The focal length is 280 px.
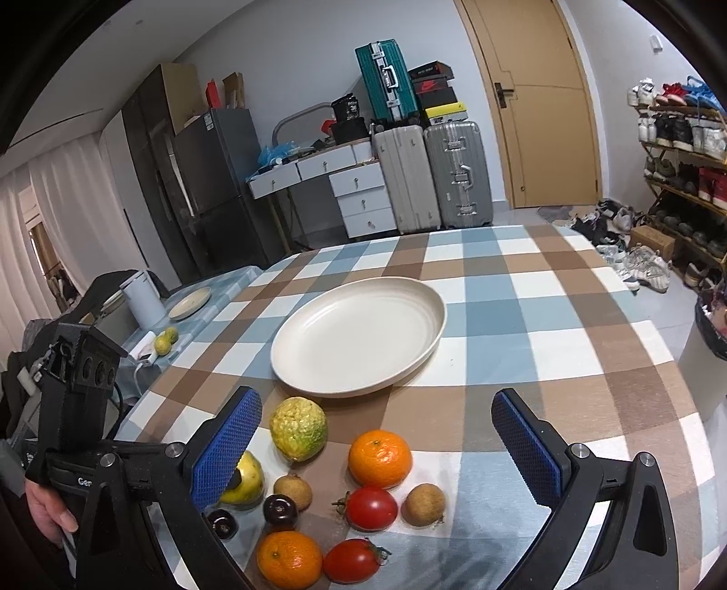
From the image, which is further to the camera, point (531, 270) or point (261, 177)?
point (261, 177)

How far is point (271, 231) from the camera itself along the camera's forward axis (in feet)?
7.200

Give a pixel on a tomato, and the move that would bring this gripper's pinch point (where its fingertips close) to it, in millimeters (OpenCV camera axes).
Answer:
(370, 507), offset (-4, 81, 10)

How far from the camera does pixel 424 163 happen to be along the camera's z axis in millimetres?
1599

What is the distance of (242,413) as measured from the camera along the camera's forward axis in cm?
9.1

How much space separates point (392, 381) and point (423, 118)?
189.8cm

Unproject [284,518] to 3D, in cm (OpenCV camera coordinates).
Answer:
(-5.7, 12.8, 13.3)

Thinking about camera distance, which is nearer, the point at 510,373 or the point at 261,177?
the point at 510,373

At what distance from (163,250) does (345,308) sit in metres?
3.199

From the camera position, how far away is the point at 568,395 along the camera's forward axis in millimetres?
186

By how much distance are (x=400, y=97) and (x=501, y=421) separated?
1.966 meters

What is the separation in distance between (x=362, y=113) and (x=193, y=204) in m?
1.686

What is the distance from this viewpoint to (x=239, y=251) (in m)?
2.193

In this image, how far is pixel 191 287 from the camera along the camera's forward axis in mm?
1184

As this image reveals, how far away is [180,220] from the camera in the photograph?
7.052ft

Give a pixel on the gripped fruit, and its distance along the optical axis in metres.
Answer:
(248, 481), 0.160 metres

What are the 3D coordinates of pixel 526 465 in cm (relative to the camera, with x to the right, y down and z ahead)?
(5.1, 5.2, 7.5)

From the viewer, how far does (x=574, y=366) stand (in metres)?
0.206

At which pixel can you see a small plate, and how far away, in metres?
(191, 303), 0.883 metres

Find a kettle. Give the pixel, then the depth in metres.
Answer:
[143, 300], 0.877 metres

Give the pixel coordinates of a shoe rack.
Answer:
(682, 150)

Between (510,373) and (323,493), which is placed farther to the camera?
(510,373)

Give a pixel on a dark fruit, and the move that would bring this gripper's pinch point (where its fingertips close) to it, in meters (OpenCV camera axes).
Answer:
[281,511], offset (-0.062, 0.089, 0.008)
